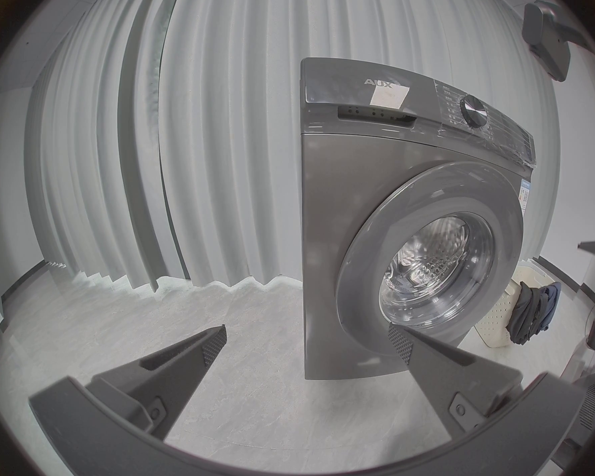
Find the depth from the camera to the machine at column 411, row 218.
about 23.5 cm
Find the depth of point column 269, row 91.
about 64.1 cm
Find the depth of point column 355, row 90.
about 18.5 cm
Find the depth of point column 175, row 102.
about 60.7 cm
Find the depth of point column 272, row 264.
about 98.8 cm
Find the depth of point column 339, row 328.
about 36.5 cm
